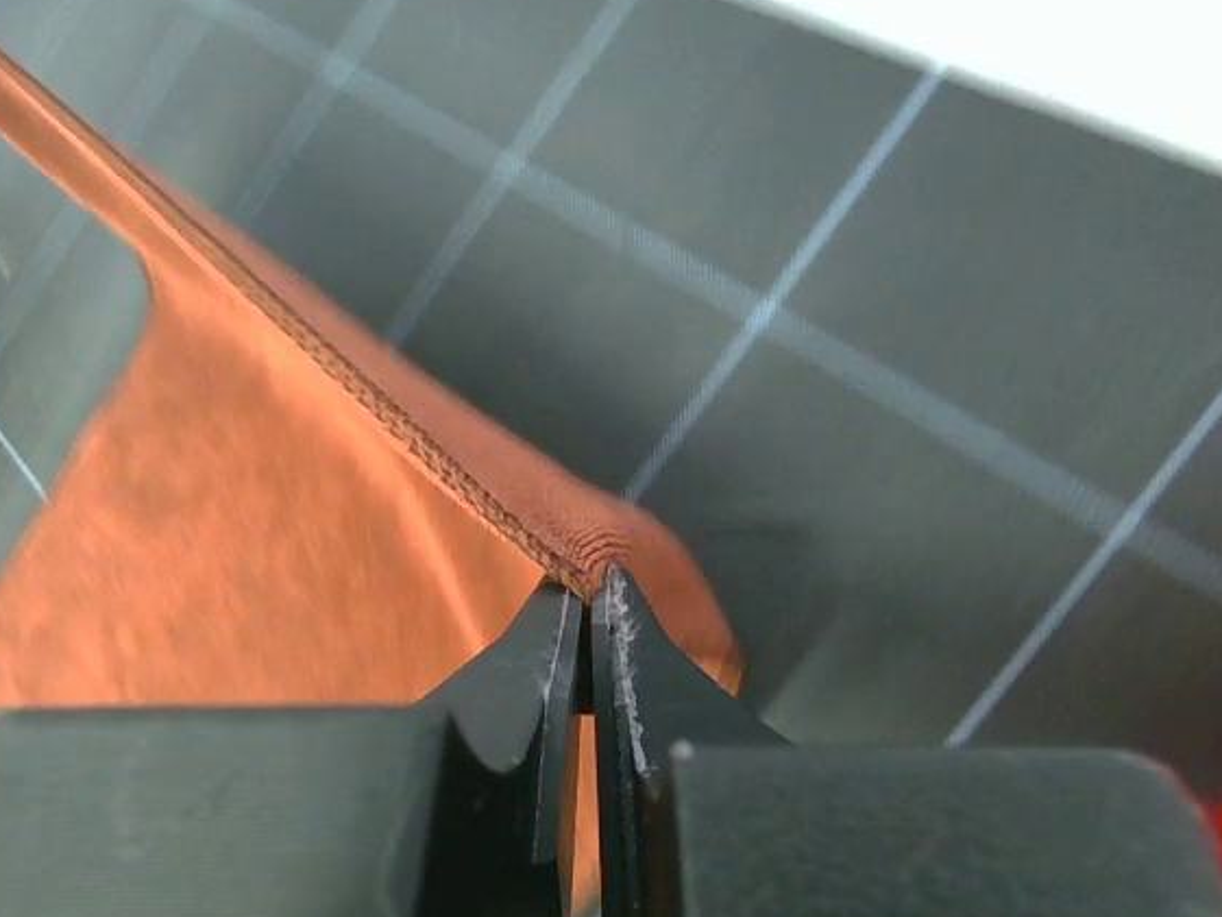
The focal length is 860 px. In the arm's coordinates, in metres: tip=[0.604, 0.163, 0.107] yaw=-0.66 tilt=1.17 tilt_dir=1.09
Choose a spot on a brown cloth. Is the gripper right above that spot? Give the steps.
Brown cloth: pixel (282, 521)
Going straight down, the gripper lands at: (716, 632)
Error right in the image ≈ -0.152 m
Error up in the image ≈ 0.043 m
Image right, in the arm's axes = (cos(yaw), sin(yaw)) = (cos(-0.66), sin(-0.66)) = (0.790, -0.613)
Image up, in the arm's axes = (-sin(yaw), cos(yaw)) = (0.613, 0.790)
Move = error right * image right + error up * image up = -0.152 * (0.790, -0.613) + 0.043 * (0.613, 0.790) = (-0.094, 0.127) m
New position = tip + move = (0.604, 0.163) + (-0.094, 0.127) = (0.510, 0.290) m
Length of the move = sqrt((-0.094)^2 + 0.127^2) = 0.158 m
Lined up (within 0.02 m)? 0.158 >= 0.02, so no
